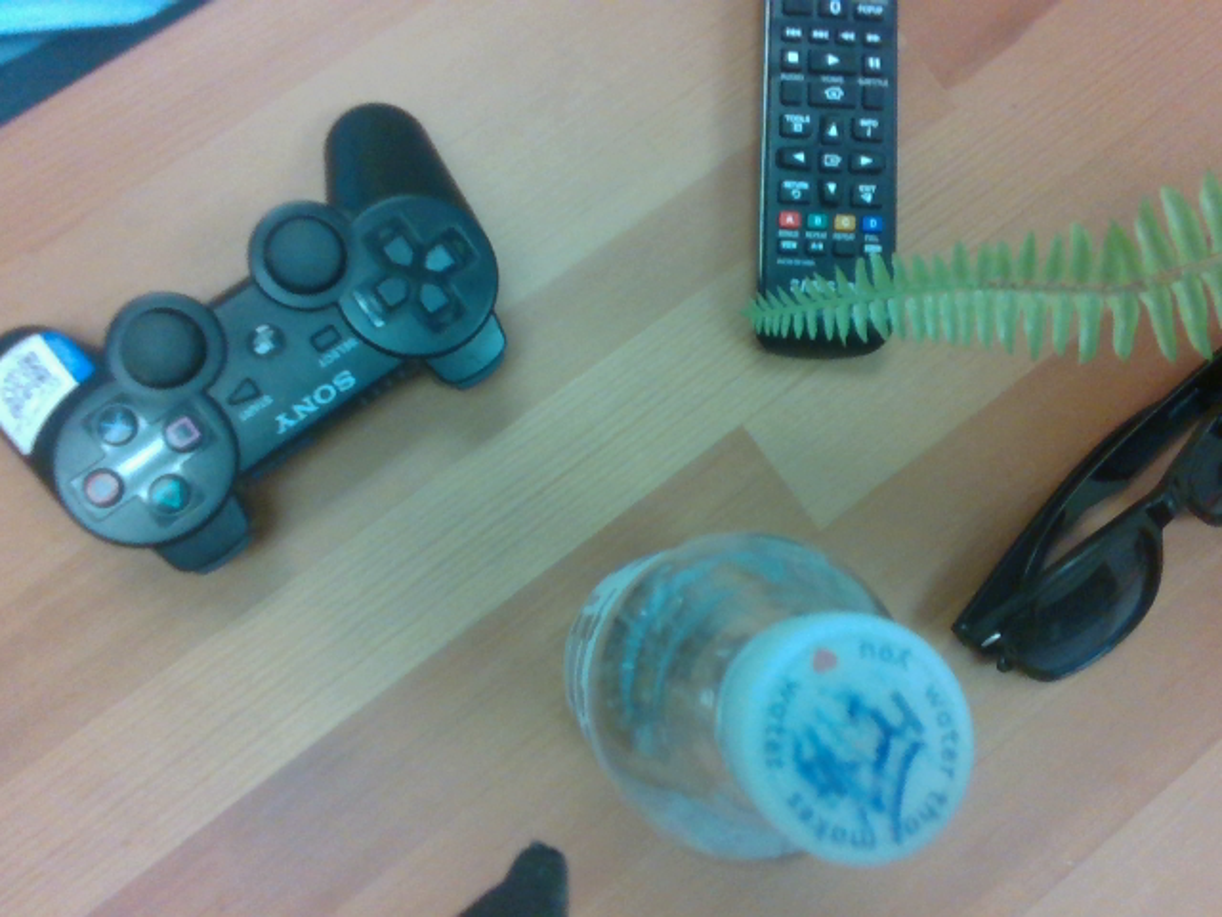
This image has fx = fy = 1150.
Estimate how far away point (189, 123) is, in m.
0.383
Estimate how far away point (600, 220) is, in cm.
39.8
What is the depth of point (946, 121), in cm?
42.2
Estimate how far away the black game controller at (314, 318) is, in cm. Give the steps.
True size ≈ 13.4 cm
Opposite edges: (51, 489), (473, 216)
Size in the image = √((473 − 51)² + (489 − 216)²) = 503 px
Distance from the camera = focal length × true size / size in the image = 1150 × 13.4 / 503 = 30.6 cm
